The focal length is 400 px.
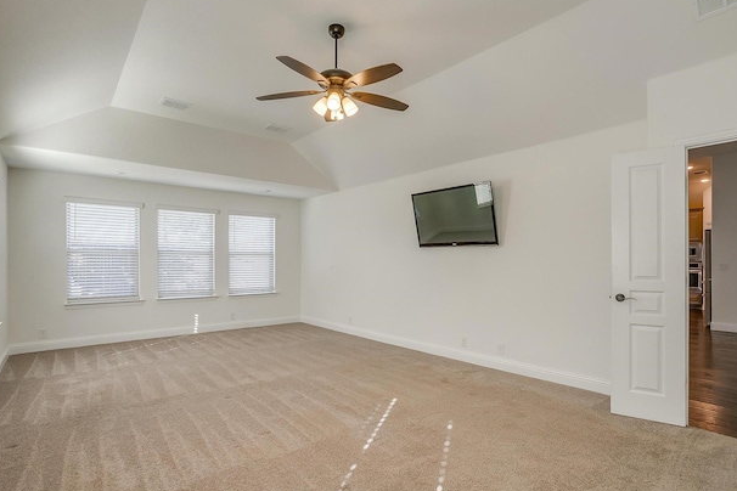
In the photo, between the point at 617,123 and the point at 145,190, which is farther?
the point at 145,190

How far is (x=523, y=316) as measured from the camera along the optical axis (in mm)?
4520

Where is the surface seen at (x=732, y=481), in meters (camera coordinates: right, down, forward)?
(2.14, 1.39, 2.29)

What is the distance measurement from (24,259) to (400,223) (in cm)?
529

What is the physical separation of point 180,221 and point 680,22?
6.93 metres

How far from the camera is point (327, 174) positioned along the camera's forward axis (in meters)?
6.98

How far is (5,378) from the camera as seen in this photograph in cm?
434

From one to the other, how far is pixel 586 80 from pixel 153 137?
4.97 meters

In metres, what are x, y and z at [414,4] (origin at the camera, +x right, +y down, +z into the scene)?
(0.33, -1.72, 2.86)

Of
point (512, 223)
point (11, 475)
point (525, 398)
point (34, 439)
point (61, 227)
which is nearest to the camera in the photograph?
point (11, 475)

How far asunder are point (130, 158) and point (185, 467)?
4.03 metres

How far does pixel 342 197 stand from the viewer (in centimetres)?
727

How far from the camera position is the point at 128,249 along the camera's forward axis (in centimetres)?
641

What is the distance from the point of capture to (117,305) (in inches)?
247

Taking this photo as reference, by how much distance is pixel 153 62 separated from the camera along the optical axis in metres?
3.70

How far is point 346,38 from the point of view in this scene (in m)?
3.31

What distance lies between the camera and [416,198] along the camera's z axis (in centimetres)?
563

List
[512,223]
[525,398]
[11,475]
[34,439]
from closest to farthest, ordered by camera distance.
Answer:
[11,475] < [34,439] < [525,398] < [512,223]

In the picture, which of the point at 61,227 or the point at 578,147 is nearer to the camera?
the point at 578,147

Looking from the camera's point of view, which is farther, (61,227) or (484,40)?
(61,227)

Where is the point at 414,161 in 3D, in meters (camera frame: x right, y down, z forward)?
(0.64, -1.18, 5.59)

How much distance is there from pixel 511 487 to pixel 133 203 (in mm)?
6520

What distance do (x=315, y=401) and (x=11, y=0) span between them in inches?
136
